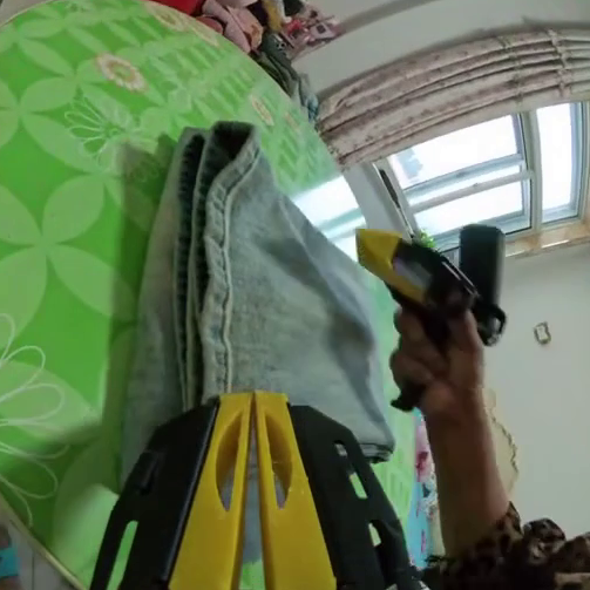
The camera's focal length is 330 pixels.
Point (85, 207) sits 193 mm from the camera.
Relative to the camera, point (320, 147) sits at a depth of 961 mm.
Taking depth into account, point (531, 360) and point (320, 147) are 2971 mm apart.
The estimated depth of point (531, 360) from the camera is 2754 mm.
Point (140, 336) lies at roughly 181 mm from the camera.
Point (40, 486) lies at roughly 104 mm from the camera.
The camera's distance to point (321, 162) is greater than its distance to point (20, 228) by 730 mm.
